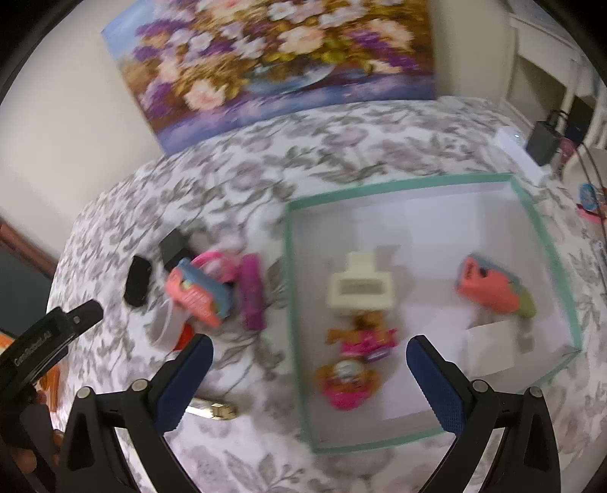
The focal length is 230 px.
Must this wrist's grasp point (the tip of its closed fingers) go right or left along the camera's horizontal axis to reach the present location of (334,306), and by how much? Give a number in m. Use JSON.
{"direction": "right", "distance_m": 0.020}

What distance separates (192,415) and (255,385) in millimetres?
86

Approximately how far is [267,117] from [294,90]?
0.076 meters

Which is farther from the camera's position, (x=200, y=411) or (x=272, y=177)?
(x=272, y=177)

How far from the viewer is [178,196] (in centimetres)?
33.6

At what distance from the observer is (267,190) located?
287 mm

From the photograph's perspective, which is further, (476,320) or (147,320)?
(147,320)

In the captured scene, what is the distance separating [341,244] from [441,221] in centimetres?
11.4

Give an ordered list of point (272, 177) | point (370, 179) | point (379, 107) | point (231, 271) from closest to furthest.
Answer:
1. point (231, 271)
2. point (370, 179)
3. point (272, 177)
4. point (379, 107)

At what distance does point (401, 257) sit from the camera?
0.212 metres

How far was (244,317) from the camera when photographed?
0.701ft

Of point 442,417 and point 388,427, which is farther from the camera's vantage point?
point 388,427

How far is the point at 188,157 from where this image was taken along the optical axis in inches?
15.20

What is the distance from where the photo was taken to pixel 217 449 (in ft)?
0.547

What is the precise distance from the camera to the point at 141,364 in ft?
0.728

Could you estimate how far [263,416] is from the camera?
17.8cm

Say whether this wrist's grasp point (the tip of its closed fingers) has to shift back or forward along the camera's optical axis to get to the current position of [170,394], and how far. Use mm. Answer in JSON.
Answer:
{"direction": "back", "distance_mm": 65}

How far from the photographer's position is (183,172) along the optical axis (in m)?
0.366

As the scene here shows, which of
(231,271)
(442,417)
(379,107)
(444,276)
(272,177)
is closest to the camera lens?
(442,417)

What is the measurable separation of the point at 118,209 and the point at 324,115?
48.2 centimetres

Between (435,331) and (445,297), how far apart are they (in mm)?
33

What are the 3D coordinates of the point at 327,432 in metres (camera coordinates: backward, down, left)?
(-0.161, 0.139, -0.017)

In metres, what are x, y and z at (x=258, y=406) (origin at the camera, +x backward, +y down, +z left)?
(-0.183, 0.127, 0.045)

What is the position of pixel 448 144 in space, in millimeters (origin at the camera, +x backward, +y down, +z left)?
(-267, -184, -210)

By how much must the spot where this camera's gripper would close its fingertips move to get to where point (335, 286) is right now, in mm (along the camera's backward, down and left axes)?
(-57, -21, -21)

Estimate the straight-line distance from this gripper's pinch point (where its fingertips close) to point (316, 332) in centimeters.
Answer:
7.4

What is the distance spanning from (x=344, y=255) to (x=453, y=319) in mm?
122
